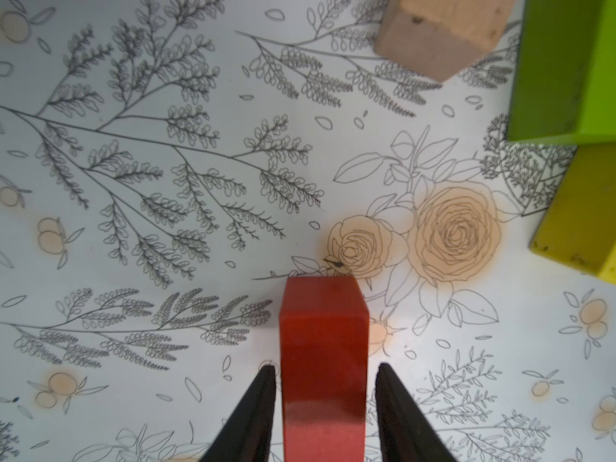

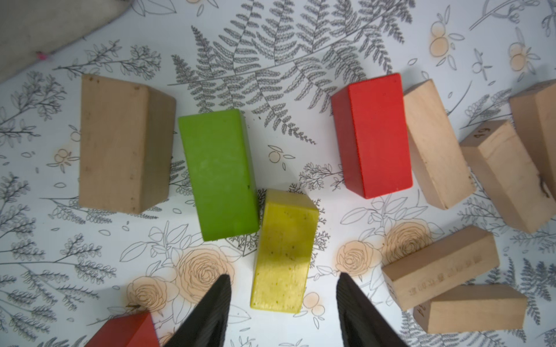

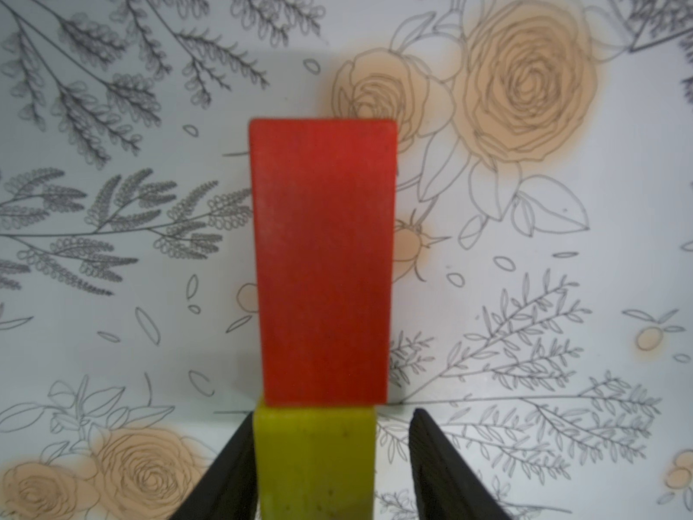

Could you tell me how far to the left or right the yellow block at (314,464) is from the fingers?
5 mm to the left
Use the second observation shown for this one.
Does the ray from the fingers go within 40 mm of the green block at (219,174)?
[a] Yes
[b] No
[b] No
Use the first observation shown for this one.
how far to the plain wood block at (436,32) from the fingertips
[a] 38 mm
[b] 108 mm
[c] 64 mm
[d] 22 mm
[b] 108 mm
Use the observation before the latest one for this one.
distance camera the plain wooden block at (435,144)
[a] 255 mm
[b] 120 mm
[b] 120 mm
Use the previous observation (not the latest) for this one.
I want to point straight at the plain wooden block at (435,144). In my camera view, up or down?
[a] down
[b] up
[b] up
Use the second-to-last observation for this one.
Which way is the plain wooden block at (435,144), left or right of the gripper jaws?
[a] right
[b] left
[a] right
